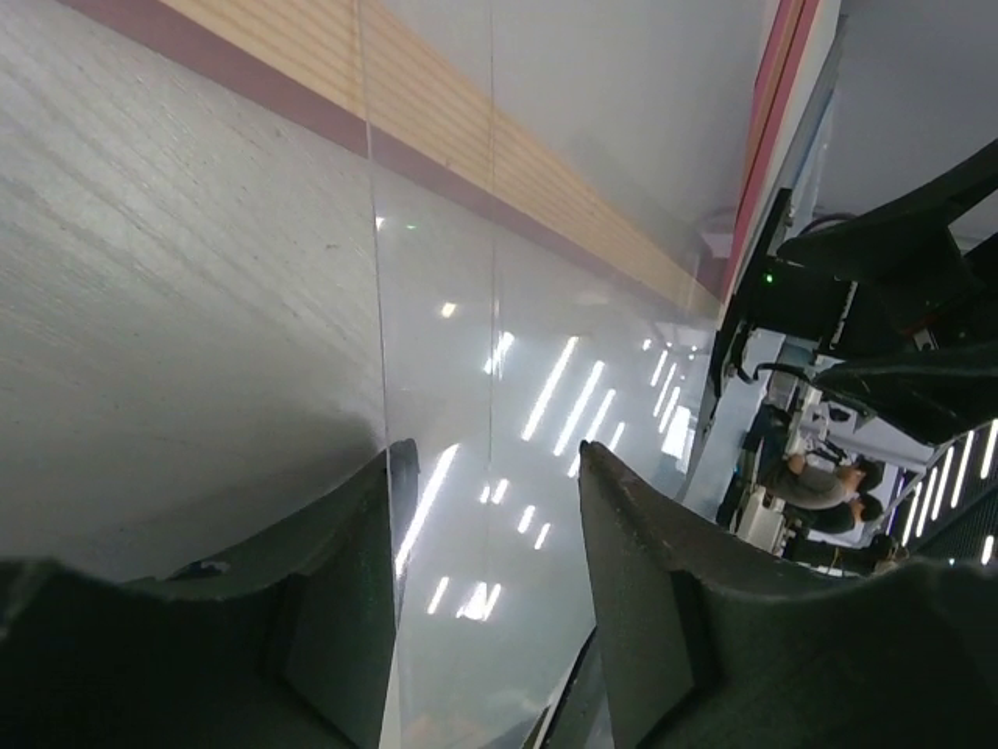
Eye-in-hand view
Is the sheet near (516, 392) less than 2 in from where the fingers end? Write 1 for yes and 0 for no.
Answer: 0
